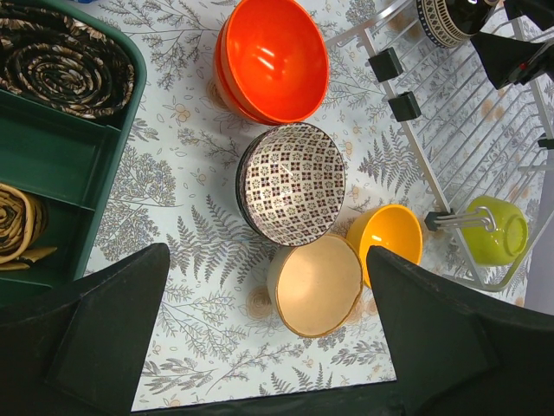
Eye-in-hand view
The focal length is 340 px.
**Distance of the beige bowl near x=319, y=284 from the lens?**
0.411 m

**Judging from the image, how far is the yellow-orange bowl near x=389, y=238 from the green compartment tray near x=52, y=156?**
0.391 m

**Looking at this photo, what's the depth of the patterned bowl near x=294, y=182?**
0.372 m

